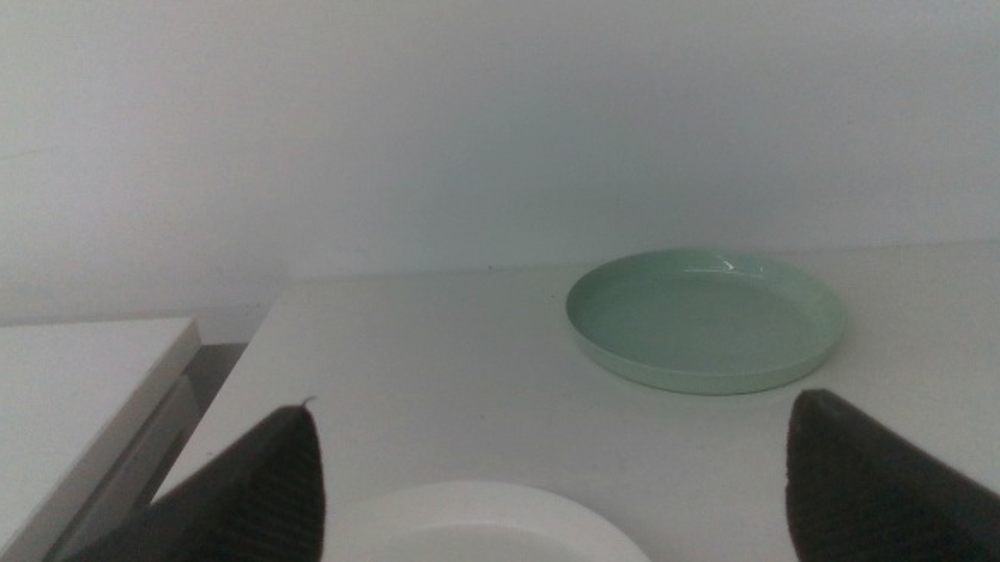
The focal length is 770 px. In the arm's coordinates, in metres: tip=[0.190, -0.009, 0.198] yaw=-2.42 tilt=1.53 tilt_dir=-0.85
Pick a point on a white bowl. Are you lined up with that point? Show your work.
White bowl: pixel (479, 533)
Going straight down, the gripper lands: below the picture
Offset right in the picture ~ -0.034 m
Offset up in the picture ~ 0.182 m
Picture right, in the arm's axes = (cos(yaw), sin(yaw)) = (cos(-2.42), sin(-2.42)) = (-0.751, -0.661)
Picture up, in the arm's axes = (-sin(yaw), cos(yaw)) = (0.661, -0.751)
Move = offset right * picture right + offset up * picture up = -0.034 * (-0.751, -0.661) + 0.182 * (0.661, -0.751) = (0.146, -0.114) m
Target = tip + move = (0.190, -0.009) + (0.146, -0.114) = (0.336, -0.123) m
Distance to move = sqrt(0.146**2 + (-0.114)**2) = 0.185 m
Lined up (within 0.02 m)? 0.185 >= 0.02, so no
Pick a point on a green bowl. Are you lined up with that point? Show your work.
Green bowl: pixel (705, 318)
Going straight down, the gripper lands: below the picture
Offset right in the picture ~ 0.115 m
Offset up in the picture ~ 0.386 m
Picture right, in the arm's axes = (cos(yaw), sin(yaw)) = (cos(-2.42), sin(-2.42)) = (-0.751, -0.661)
Picture up, in the arm's axes = (-sin(yaw), cos(yaw)) = (0.661, -0.751)
Move = offset right * picture right + offset up * picture up = 0.115 * (-0.751, -0.661) + 0.386 * (0.661, -0.751) = (0.169, -0.366) m
Target = tip + move = (0.190, -0.009) + (0.169, -0.366) = (0.359, -0.375) m
Distance to move = sqrt(0.169**2 + (-0.366)**2) = 0.403 m
Lined up (within 0.02 m)? 0.403 >= 0.02, so no
